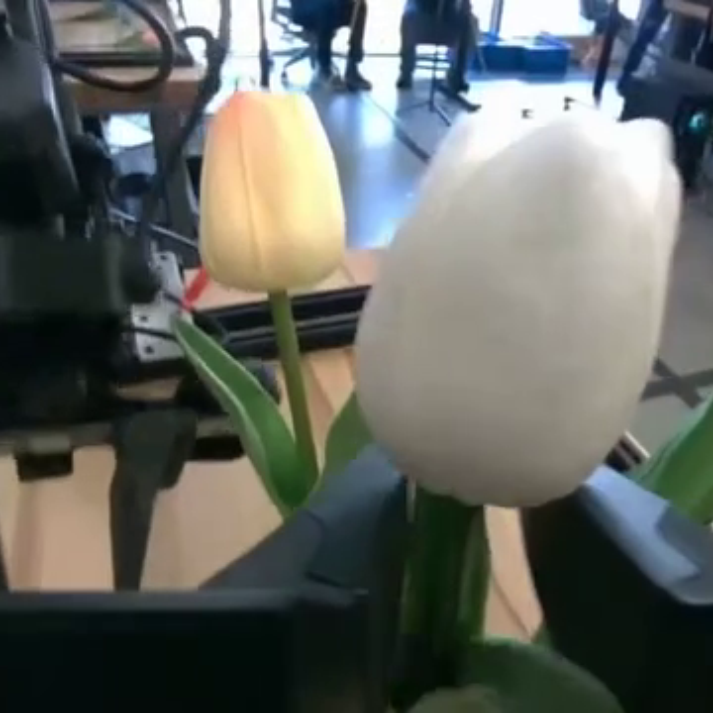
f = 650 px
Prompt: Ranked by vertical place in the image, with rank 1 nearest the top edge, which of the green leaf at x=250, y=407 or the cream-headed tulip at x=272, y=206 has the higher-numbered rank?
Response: the green leaf

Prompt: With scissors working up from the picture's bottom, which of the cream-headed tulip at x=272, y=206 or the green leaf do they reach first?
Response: the green leaf

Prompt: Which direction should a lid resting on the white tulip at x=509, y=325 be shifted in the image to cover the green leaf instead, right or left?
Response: left

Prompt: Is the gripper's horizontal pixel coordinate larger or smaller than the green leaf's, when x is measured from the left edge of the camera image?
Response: larger

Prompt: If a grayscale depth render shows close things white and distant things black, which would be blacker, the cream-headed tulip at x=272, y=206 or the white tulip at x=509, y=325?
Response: the cream-headed tulip

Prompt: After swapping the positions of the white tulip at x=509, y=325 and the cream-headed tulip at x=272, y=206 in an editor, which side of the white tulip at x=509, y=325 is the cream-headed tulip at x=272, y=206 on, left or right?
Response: right

